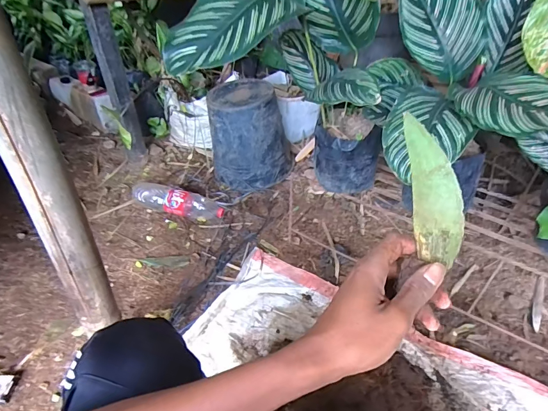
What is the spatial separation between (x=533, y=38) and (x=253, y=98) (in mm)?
856

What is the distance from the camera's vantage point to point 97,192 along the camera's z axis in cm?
137.3

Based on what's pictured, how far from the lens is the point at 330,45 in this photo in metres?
0.693

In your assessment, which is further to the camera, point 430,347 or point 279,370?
point 430,347

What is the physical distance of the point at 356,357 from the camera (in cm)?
25.6

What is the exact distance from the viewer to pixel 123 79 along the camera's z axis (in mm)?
1318

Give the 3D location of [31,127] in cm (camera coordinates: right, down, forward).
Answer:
(-28.5, -9.1, 41.8)

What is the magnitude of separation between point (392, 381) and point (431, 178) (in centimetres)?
56.6

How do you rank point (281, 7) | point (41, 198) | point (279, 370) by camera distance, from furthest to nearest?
point (281, 7) > point (41, 198) > point (279, 370)

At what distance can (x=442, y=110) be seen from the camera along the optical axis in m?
0.585

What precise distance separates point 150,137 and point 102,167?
10.41 inches

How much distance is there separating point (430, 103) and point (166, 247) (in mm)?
866

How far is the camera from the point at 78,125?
180.9cm

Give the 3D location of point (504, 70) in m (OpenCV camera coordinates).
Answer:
(0.395, -0.230, 0.609)

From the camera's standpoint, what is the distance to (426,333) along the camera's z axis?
874 mm

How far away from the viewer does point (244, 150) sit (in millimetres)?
1272

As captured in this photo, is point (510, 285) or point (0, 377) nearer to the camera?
point (0, 377)

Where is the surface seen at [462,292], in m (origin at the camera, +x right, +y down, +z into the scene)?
(0.524, 0.243, 0.989)

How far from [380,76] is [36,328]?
1.035 metres

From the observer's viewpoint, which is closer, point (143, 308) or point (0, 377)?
point (0, 377)

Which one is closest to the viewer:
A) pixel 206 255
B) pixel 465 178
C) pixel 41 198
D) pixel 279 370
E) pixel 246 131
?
pixel 279 370

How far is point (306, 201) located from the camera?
4.243 feet

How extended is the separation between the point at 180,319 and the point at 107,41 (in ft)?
3.138
